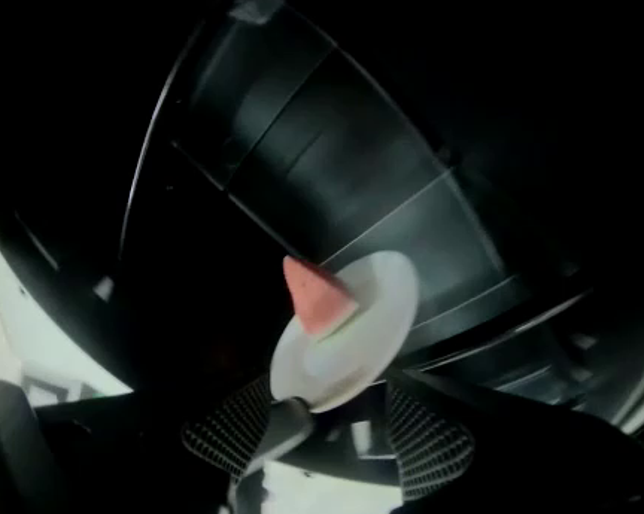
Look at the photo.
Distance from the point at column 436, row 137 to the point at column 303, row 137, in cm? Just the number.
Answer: 17.8
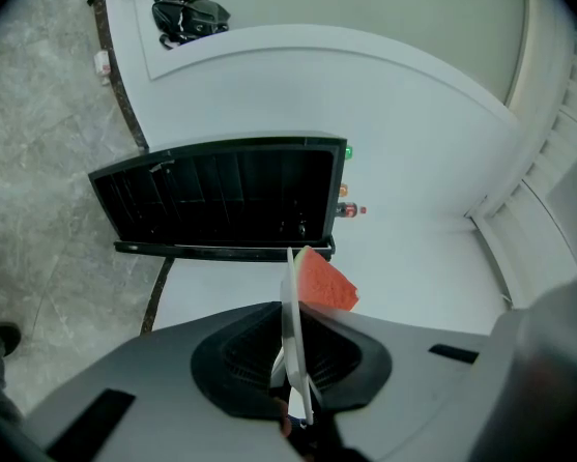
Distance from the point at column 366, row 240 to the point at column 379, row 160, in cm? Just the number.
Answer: 48.9
